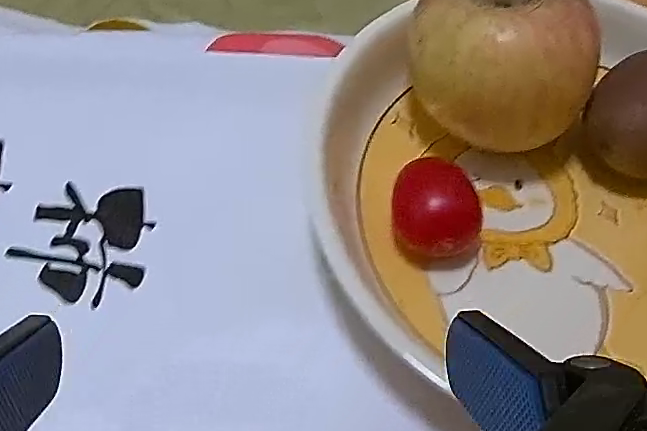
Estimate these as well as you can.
Hit the small red fruit seen at (433, 191) sideways toward the nearest side edge of the frame. Which way is that, left or right?
A: left
B: right
-> B
To move the plate seen at (583, 259) toward the frame edge it is already nearest, should the wrist yaw left or right?
A: left
B: right
-> A
If I add a logo on one half, which half keeps it off the small red fruit seen at (433, 191), right or left?
A: right
B: left
-> B
